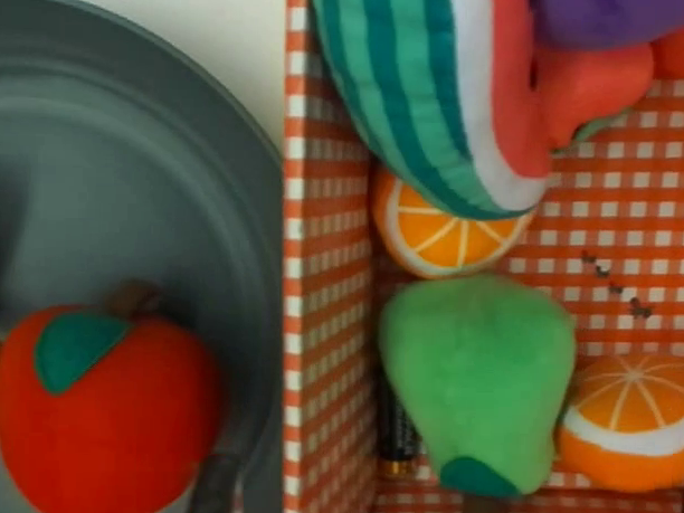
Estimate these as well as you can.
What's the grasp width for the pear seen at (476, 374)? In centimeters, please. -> About 6.2 centimeters.
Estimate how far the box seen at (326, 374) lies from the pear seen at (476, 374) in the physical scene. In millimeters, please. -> Around 50 millimeters.
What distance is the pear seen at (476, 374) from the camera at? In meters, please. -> It's about 0.267 meters away.
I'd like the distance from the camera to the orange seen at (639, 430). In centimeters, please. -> Looks like 27.6 centimeters.
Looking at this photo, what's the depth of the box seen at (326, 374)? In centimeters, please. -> Depth: 25.6 centimeters.
